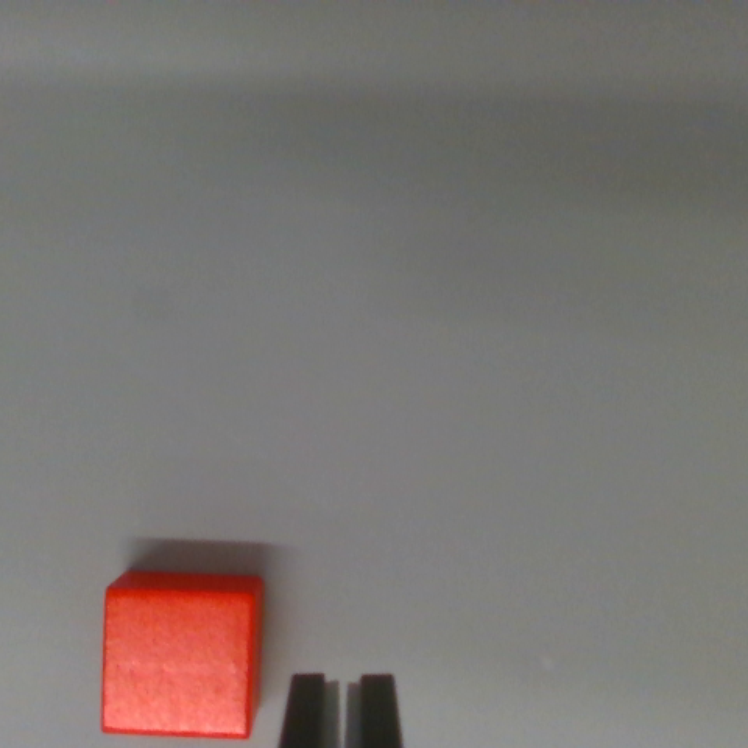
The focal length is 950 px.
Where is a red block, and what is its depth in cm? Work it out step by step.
Location: (181, 631)
Edges: (104, 651), (258, 658)
Span in the image = √((258 − 104)² + (658 − 651)²) = 154 px
Actual span ≈ 4.5 cm
Distance from the camera = focal length × actual span / span in the image = 950 × 4.5 / 154 = 27.8 cm
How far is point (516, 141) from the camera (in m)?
0.291
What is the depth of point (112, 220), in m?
0.297
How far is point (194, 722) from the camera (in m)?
0.280
